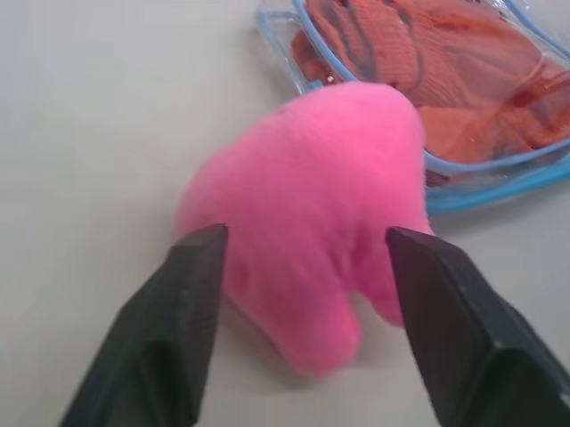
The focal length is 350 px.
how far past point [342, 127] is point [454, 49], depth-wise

That's about 0.092 metres.

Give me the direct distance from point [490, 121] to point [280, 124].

roughly 0.131 metres

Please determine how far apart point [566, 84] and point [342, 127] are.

That's roughly 0.182 metres.

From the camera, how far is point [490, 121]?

It's roughly 0.183 metres from the lens.

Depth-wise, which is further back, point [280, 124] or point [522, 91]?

Point [522, 91] is the farther one.

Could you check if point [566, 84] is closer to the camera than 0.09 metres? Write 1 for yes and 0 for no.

0

